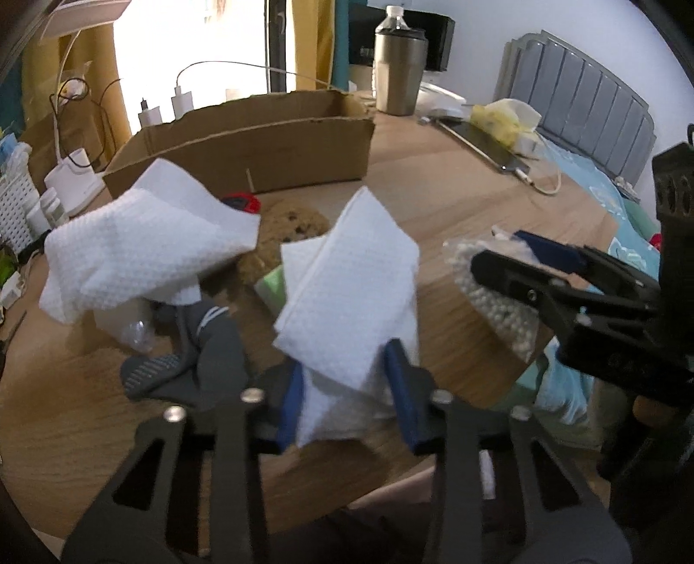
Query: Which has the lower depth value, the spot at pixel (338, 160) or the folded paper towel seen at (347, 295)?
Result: the folded paper towel seen at (347, 295)
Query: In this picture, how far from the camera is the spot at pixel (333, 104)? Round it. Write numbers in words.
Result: twenty-eight centimetres
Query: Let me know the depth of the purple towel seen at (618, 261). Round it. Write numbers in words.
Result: no purple towel in view
